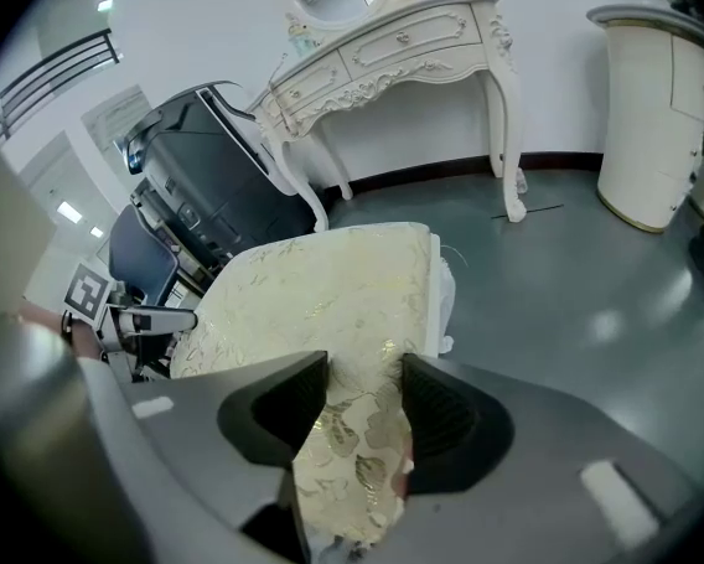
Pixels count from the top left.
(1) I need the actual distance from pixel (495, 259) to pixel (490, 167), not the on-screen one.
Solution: 615 millimetres
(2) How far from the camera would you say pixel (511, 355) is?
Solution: 358 millimetres
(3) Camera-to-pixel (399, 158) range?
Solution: 903 millimetres
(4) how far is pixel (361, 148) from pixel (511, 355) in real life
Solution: 1179 millimetres
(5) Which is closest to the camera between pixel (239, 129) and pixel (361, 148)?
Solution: Pixel (239, 129)
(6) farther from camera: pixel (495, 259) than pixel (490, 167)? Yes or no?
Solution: No
